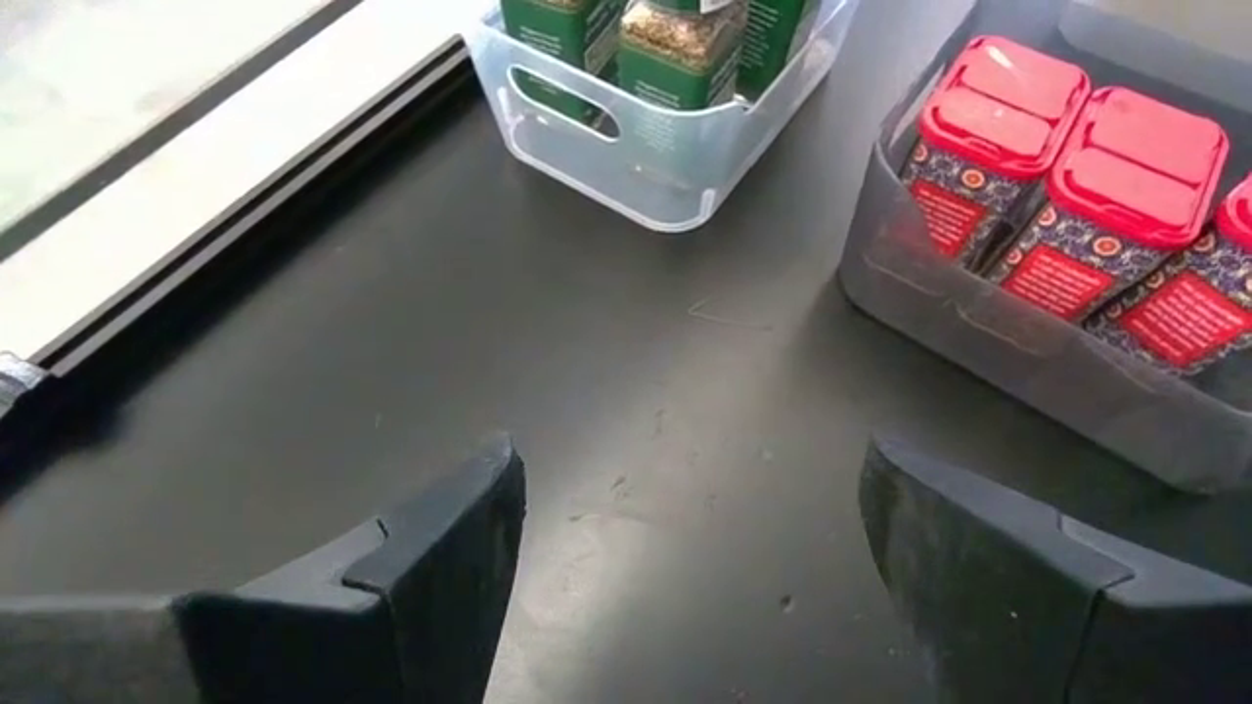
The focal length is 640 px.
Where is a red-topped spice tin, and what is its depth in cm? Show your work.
Pixel: (1002, 108)
Opposite edges: (928, 102), (1040, 180)
Size in the image = √((1040 − 928)² + (180 − 102)²) = 136 px
Physical size ≈ 4.8 cm
Depth = focal length × physical size / size in the image = 640 × 4.8 / 136 = 22.6 cm
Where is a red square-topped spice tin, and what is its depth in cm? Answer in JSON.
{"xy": [1137, 173], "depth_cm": 21.4}
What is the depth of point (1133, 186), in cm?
21.2
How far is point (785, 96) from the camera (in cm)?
30.6
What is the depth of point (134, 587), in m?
0.24
